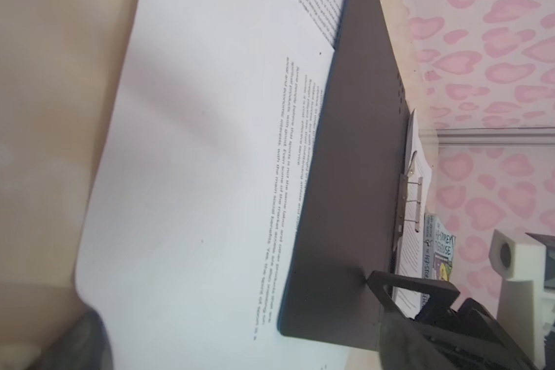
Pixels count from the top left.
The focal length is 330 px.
how far left or right do the fingers have to go to be in line with the sheet seen at (195, 200)
Use inches. Reply in plain English. -> 0.6 in left, roughly.
Can you tell how far the sheet seen at (195, 200) is from the camera (inches)? Reply in plain English. -> Approximately 5.1 in.
